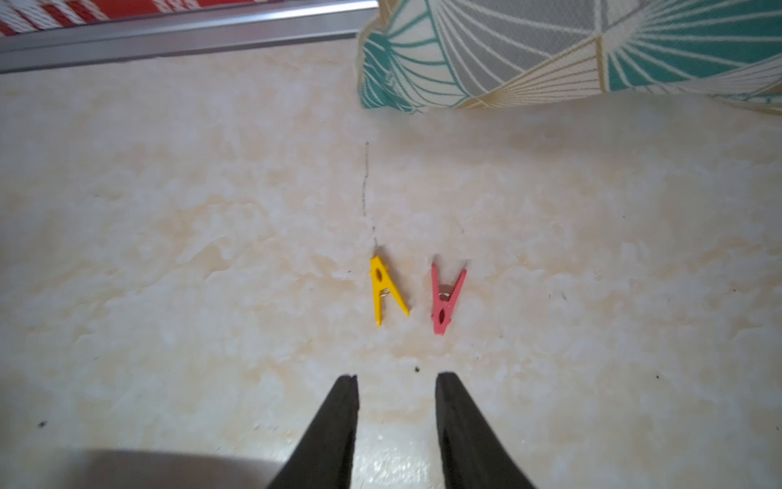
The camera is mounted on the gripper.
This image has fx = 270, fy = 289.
**Question:** If the hand keeps moving straight where it points, how far until the fingertips are level with the red clothespin located at (444,302) (millimeters)? Leave out the unit.
**Answer:** 122

**Question:** Checking alignment with the red clothespin located at (444,302): does the arm go left or right?
**Answer:** right

**Question:** How much lateral travel brings the tool tip in line with the yellow clothespin located at (383,292) (millimeters)?
**Answer:** left 9

**Question:** how far forward must the claw go to be level with the yellow clothespin located at (383,292)
Use millimeters. Leave out the unit.
**Answer:** 135

